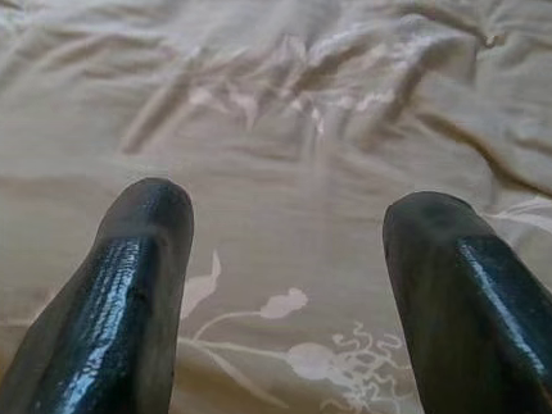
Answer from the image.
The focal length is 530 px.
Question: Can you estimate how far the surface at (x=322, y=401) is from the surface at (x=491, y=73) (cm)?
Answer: 32.8 centimeters

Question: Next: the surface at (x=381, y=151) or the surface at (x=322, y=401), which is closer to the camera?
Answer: the surface at (x=322, y=401)

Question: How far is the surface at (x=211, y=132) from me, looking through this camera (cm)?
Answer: 40.6 centimeters

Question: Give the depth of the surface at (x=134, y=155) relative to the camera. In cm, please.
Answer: 38.8 centimeters

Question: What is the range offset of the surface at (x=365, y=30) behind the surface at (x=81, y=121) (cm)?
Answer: 8.0 centimeters

